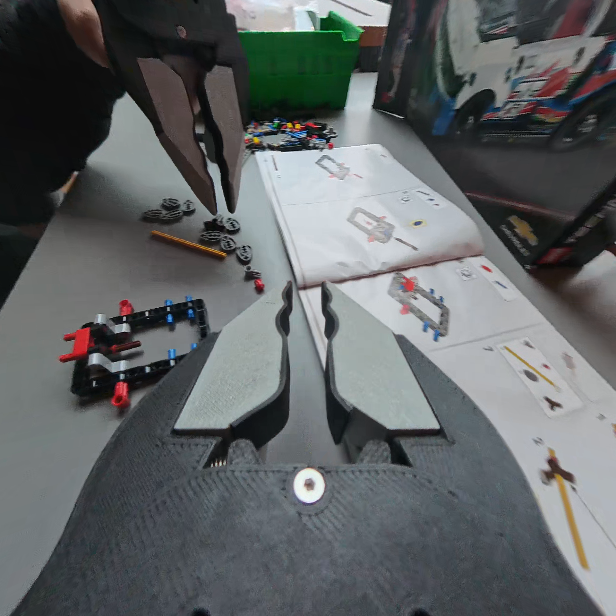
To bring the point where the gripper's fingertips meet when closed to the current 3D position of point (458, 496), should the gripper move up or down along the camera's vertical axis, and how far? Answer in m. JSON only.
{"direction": "down", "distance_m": 0.049}

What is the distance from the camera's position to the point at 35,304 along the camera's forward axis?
217 millimetres

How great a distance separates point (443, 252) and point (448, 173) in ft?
0.612

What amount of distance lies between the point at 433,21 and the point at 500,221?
32.4cm

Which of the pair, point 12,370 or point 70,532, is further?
point 12,370

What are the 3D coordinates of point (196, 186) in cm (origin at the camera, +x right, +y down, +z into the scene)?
(-8.9, -9.8, 20.7)

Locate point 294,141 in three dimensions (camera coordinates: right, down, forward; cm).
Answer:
(-2.1, -25.4, 39.5)

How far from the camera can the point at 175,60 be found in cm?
18.7

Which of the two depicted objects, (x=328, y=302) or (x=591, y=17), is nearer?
(x=328, y=302)

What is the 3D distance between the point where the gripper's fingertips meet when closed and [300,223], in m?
0.149

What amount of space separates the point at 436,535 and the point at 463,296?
0.728ft

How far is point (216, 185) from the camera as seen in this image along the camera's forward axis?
0.326 metres

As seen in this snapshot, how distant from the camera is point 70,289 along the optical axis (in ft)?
0.747

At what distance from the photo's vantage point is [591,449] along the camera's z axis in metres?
0.160

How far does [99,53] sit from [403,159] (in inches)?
13.81

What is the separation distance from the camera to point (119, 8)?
0.153 meters

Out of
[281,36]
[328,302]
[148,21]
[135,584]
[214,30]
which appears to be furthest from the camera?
[281,36]

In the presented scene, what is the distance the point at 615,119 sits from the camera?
18.2cm

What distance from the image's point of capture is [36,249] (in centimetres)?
25.4

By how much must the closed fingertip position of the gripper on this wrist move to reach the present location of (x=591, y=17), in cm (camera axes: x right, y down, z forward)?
(21.2, -20.2, 4.0)

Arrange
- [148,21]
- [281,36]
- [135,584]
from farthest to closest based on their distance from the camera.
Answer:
1. [281,36]
2. [148,21]
3. [135,584]

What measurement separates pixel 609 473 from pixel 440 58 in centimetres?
49.2

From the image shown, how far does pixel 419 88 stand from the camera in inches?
16.30

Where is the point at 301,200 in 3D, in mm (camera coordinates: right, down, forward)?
(-8, -129, 310)

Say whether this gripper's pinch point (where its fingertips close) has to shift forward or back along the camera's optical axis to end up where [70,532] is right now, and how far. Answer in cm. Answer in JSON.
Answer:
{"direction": "back", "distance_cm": 10.6}

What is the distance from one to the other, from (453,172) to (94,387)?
0.451 metres

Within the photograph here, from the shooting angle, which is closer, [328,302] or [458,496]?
[458,496]
